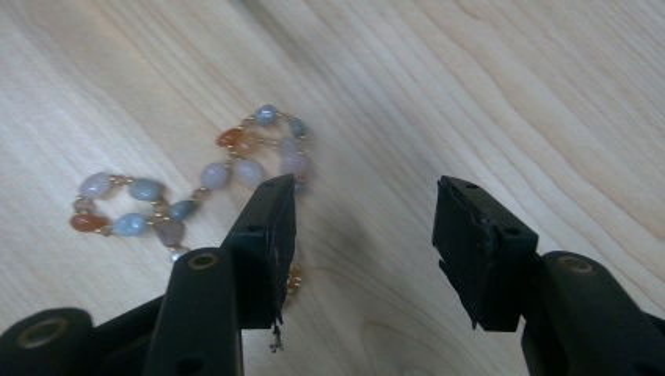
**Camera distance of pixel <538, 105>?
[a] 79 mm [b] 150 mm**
b

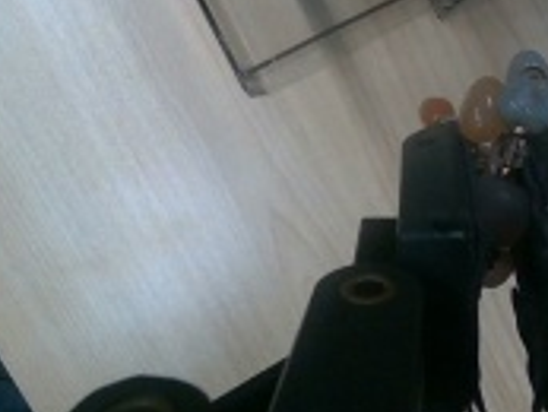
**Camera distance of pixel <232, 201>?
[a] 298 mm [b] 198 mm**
a

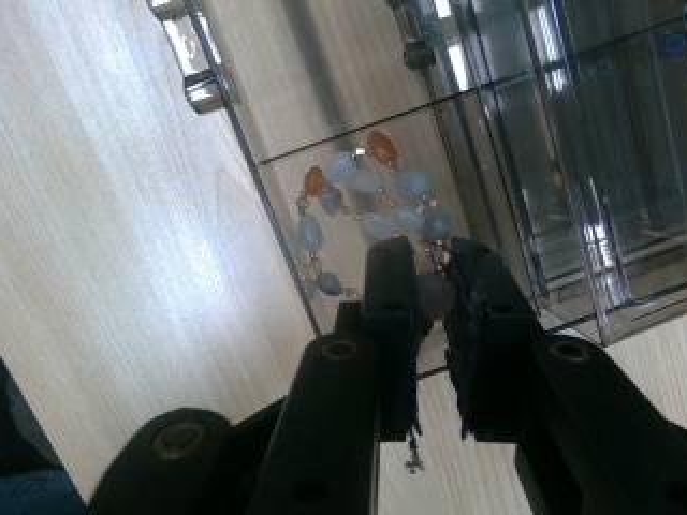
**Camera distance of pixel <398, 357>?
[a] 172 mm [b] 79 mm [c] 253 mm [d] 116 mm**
b

